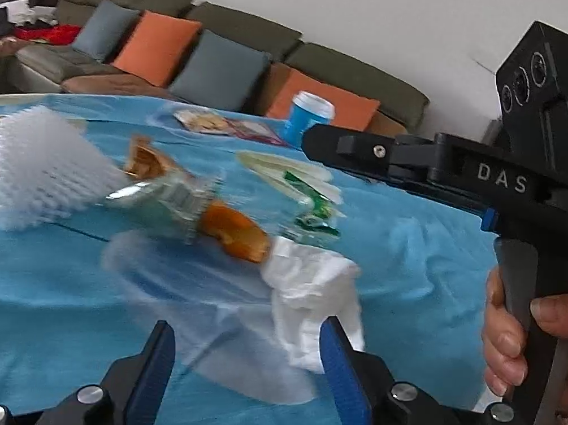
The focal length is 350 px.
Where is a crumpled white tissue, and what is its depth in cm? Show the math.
Position in the image: (311, 289)
Opposite edges: (272, 306), (358, 299)
Size in pixels = sqrt((358 - 272)^2 + (306 - 299)^2) = 86 px
True size: about 4.4 cm
Distance = focal length * true size / size in pixels = 350 * 4.4 / 86 = 17.9 cm
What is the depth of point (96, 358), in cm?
12.4
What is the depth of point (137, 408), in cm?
7.5
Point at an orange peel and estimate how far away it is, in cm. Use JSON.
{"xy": [233, 233], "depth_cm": 20.1}
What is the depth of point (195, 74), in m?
1.434
